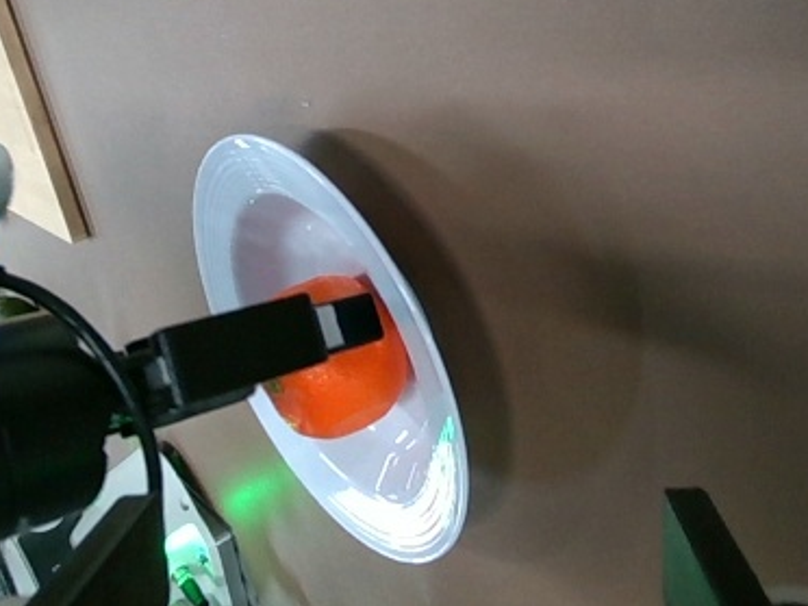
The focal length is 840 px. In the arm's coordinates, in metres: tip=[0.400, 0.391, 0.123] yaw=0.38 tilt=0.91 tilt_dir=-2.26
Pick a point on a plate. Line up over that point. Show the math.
Plate: pixel (261, 216)
Going straight down, the gripper lands at: (762, 264)
Error right in the image ≈ -0.246 m
Error up in the image ≈ -0.078 m, ignoring height (the point only appears above the landing spot because of the viewpoint)
Image right, in the arm's axes = (cos(yaw), sin(yaw)) = (cos(0.38), sin(0.38)) = (0.929, 0.371)
Image up, in the arm's axes = (-sin(yaw), cos(yaw)) = (-0.371, 0.929)
Move = error right · image right + error up · image up = -0.246 · (0.929, 0.371) + (-0.078) · (-0.371, 0.929) = (-0.200, -0.164) m
Goal = tip + move = (0.400, 0.391) + (-0.200, -0.164) = (0.200, 0.227) m
Length of the move = √((-0.200)² + (-0.164)²) = 0.259 m
Lined up before moving (within 0.02 m)? 0.259 ≥ 0.02, so no
